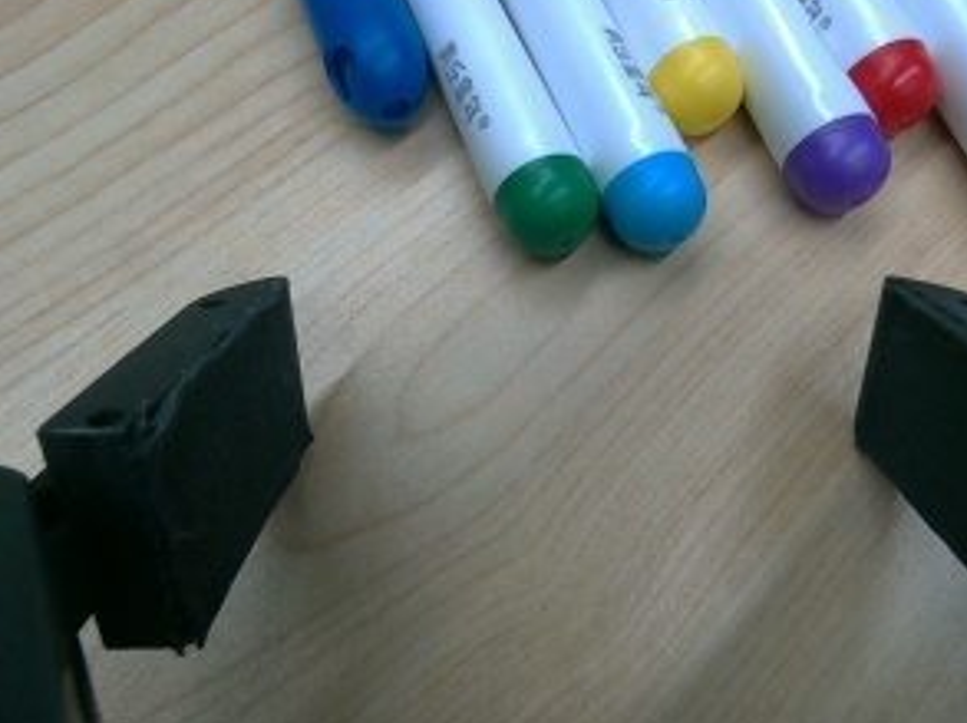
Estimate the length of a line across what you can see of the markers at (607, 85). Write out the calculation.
Actual span ≈ 1.4 cm
Edge pixels: (560, 108), (640, 70)
Apparent span = √((640 − 560)² + (108 − 70)²) = 89 px
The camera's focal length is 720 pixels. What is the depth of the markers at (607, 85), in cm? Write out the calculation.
Depth = focal length × actual span / apparent span = 720 × 1.4 / 89 = 11.3 cm
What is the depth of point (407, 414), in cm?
10.2
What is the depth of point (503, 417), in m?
0.102
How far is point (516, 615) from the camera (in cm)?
9.1
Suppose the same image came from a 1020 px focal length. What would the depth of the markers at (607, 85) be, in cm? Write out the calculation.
Depth = focal length × actual span / apparent span = 1020 × 1.4 / 89 = 16.0 cm
